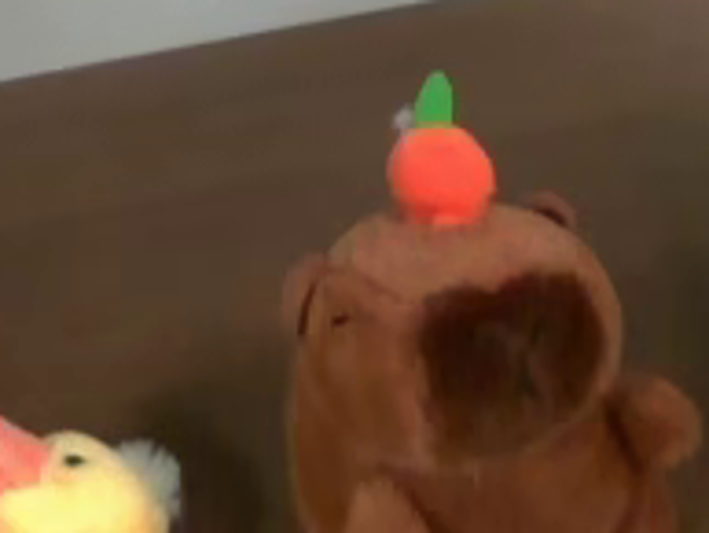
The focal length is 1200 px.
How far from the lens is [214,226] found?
0.475 m

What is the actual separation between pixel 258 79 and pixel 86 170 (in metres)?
0.099

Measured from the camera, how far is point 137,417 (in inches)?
15.36

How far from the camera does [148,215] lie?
49.3 cm

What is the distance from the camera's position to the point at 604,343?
0.251 m

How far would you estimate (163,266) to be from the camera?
46.0 centimetres

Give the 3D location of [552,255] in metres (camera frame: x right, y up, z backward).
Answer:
(0.041, 0.003, -0.245)

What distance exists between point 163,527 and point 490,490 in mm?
97

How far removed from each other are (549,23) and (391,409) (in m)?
0.368

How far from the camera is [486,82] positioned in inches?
20.97

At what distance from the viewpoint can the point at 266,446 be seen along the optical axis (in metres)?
0.368

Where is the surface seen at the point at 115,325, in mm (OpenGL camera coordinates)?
(-84, -20, -434)

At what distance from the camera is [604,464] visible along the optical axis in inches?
10.84

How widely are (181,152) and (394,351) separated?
308 millimetres

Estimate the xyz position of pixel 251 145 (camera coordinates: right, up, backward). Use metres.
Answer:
(-0.044, 0.054, -0.523)

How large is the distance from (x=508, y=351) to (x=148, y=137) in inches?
13.11

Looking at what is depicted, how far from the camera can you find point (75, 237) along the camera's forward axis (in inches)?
19.27

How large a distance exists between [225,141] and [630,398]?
29.2cm
